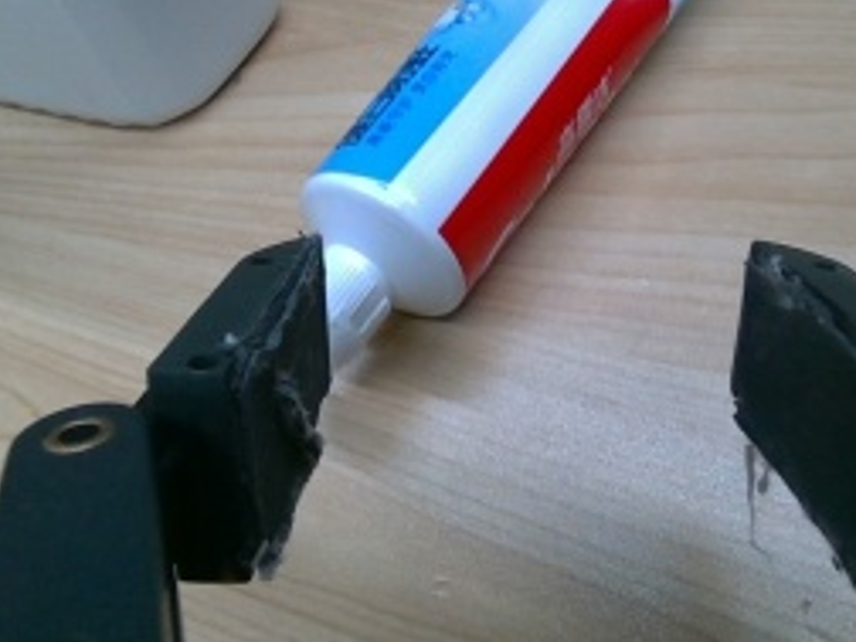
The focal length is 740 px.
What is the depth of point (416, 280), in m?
0.137
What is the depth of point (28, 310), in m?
0.174
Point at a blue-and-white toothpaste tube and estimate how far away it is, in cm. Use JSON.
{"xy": [439, 171], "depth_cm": 13.6}
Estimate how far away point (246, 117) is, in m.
0.206
